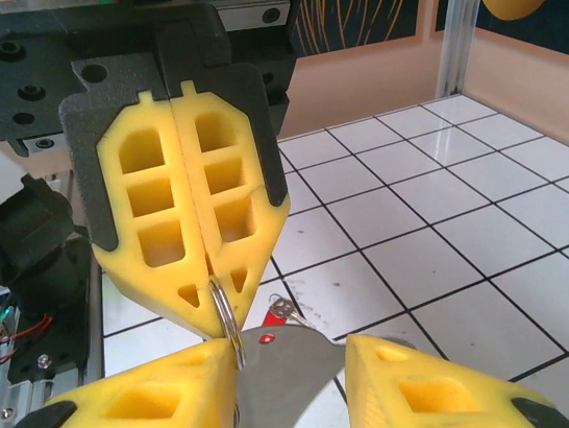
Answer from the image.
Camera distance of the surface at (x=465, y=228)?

roughly 20.1 inches

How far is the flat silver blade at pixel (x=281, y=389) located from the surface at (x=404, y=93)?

roughly 27.1 inches

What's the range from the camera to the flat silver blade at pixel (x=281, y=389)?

roughly 14.4 inches

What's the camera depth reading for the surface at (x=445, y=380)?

roughly 2.8 inches

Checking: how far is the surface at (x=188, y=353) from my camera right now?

roughly 3.2 inches

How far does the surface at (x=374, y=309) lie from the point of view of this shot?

roughly 16.8 inches

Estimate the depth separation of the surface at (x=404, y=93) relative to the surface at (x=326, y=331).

roughly 17.6 inches

